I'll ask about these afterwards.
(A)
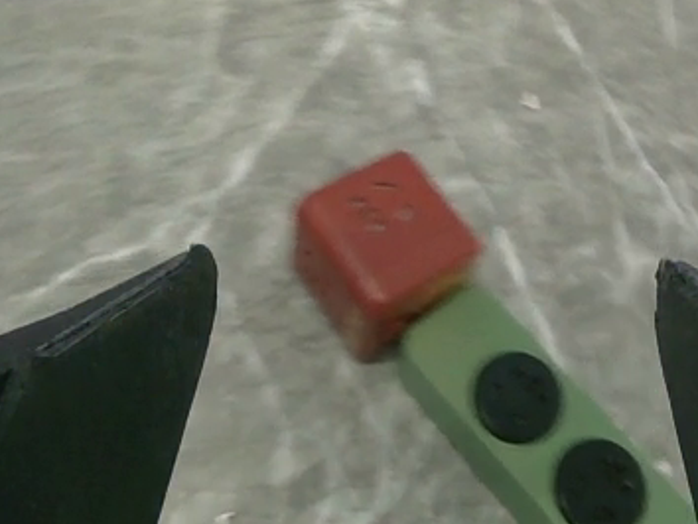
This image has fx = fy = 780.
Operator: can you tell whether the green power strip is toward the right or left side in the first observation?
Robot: right
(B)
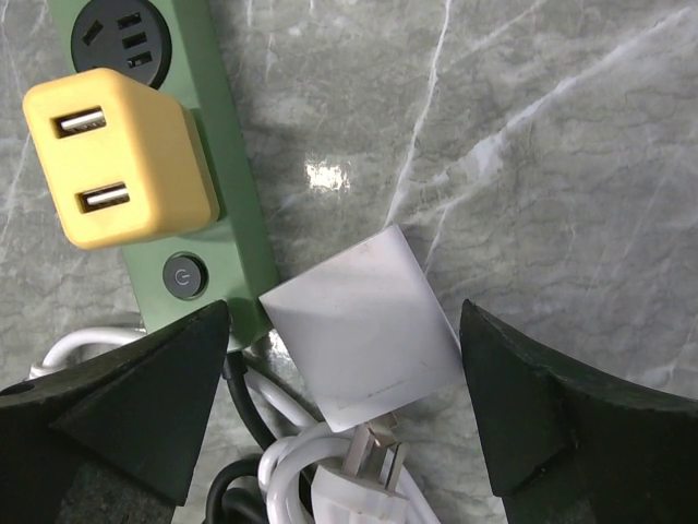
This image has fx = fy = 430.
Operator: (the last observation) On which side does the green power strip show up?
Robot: left
